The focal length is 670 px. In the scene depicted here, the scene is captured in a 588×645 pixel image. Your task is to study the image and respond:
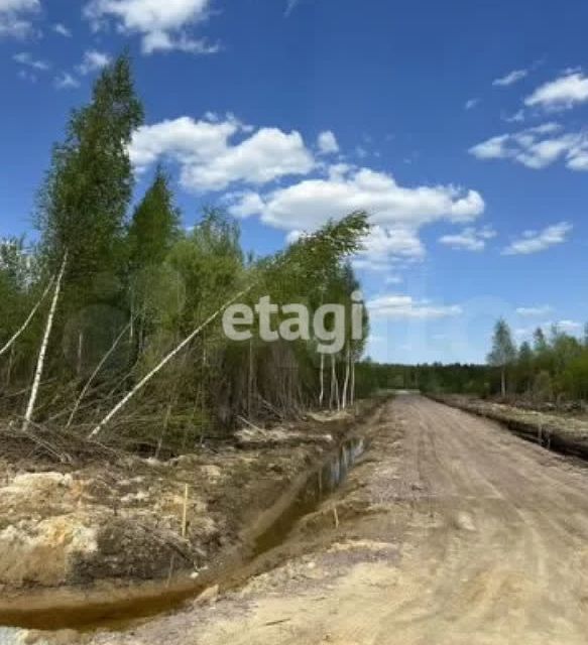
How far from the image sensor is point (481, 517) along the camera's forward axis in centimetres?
1193

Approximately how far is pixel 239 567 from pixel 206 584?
916 millimetres

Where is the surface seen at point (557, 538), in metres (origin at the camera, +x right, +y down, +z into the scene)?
(4.05, 3.32, 10.23)

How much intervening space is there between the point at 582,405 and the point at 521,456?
32.1m

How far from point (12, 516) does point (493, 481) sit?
1136 centimetres

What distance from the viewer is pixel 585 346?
73438 mm

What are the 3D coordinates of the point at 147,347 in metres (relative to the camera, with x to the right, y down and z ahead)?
(-3.95, 0.67, 18.00)

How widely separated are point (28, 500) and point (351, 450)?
17888mm

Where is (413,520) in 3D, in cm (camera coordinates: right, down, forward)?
(210, 350, 1177)

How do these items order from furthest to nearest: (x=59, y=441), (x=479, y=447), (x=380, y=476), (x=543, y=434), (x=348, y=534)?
(x=543, y=434)
(x=479, y=447)
(x=380, y=476)
(x=59, y=441)
(x=348, y=534)

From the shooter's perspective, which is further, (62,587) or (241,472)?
(241,472)

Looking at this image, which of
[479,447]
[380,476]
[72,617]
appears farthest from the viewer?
[479,447]

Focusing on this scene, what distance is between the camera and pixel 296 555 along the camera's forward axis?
32.5 feet

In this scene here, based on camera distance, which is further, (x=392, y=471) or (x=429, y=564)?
(x=392, y=471)

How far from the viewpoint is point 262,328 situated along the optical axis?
2123 cm

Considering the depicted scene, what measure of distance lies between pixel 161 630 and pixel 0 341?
12.8m

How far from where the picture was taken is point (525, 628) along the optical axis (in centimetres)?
639

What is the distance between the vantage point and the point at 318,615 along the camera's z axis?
266 inches

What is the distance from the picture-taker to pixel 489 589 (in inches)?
298

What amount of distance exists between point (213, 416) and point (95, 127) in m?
10.7

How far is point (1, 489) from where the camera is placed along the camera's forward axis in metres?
10.8

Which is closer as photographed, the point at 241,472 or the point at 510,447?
the point at 241,472

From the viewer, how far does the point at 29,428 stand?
13.9m
